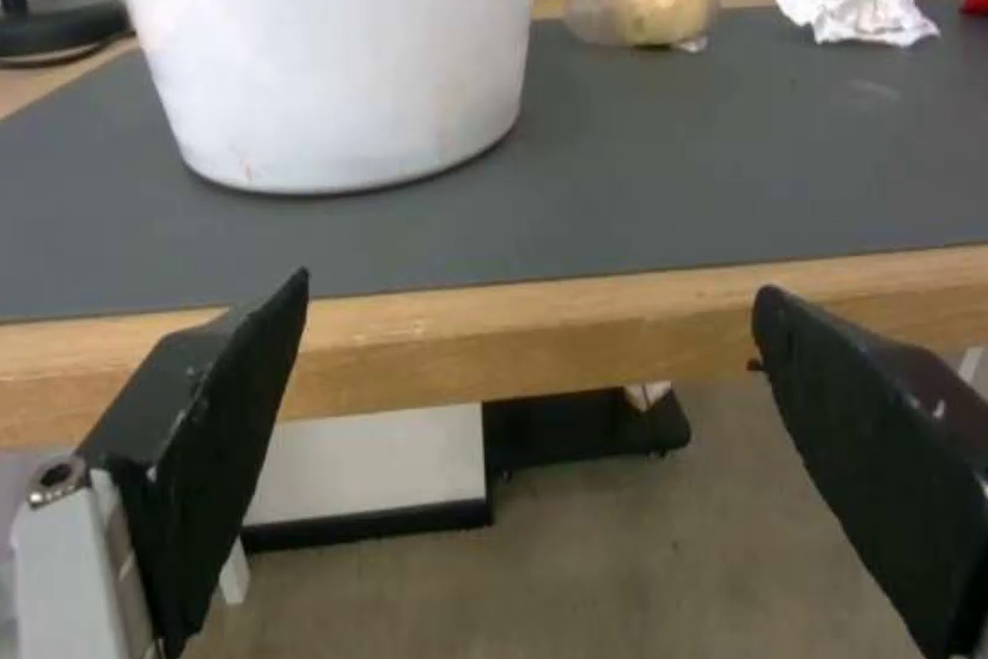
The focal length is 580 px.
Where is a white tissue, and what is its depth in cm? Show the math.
Location: (853, 6)
Opposite edges: (777, 5), (917, 9)
Apparent span = sqrt((917 - 777)^2 + (9 - 5)^2) = 140 px
Real span ≈ 10.6 cm
Distance = focal length * real span / apparent span = 580 * 10.6 / 140 = 43.9 cm
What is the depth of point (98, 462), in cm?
7.6
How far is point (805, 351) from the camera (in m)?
0.107
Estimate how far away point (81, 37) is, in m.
0.541
